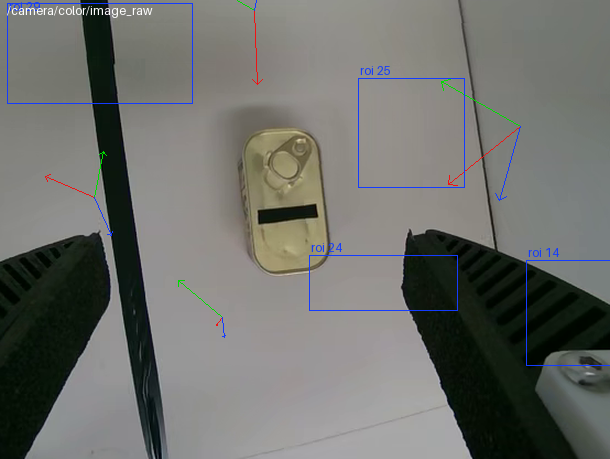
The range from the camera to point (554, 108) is 0.32m.
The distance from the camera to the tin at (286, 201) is 0.30m.
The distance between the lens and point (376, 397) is 0.36m.
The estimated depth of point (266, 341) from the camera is 0.34m.
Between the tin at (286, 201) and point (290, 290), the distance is 0.08m.
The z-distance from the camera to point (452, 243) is 0.11m.
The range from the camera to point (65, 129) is 0.31m.
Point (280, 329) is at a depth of 0.35m.
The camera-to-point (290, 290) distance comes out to 0.35m.
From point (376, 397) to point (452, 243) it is 0.29m.
